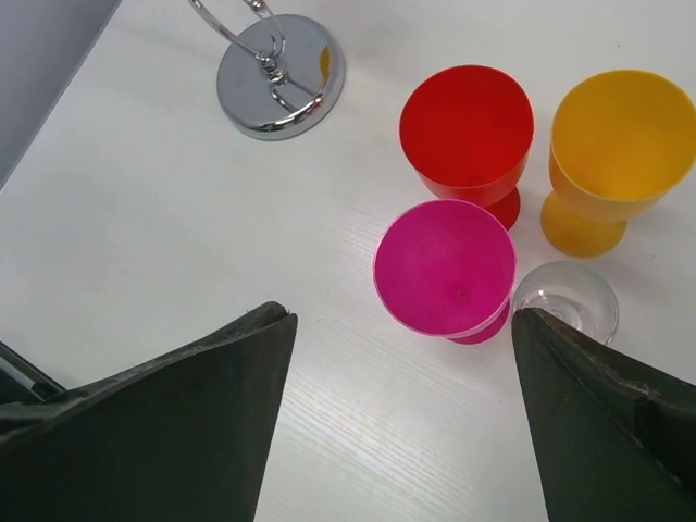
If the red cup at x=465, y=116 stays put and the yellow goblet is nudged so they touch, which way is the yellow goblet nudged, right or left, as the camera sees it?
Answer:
left
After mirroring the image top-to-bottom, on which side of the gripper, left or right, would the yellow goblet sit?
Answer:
right
